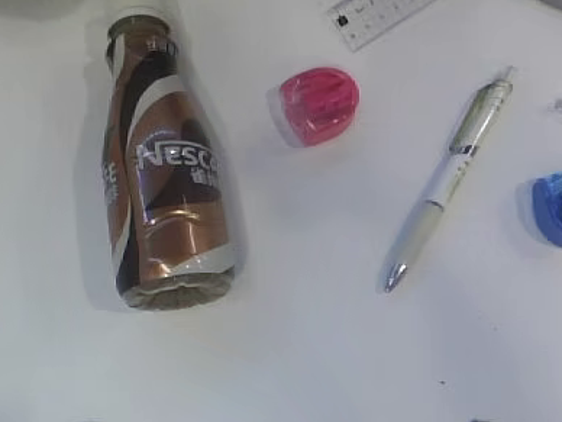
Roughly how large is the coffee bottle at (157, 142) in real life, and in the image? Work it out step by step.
Physical size ≈ 15.9 cm
Opposite edges: (139, 2), (180, 307)
Size in the image = sqrt((180 - 139)^2 + (307 - 2)^2) = 308 px
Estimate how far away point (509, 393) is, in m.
0.375
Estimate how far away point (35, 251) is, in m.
0.384
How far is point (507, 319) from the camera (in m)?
0.382
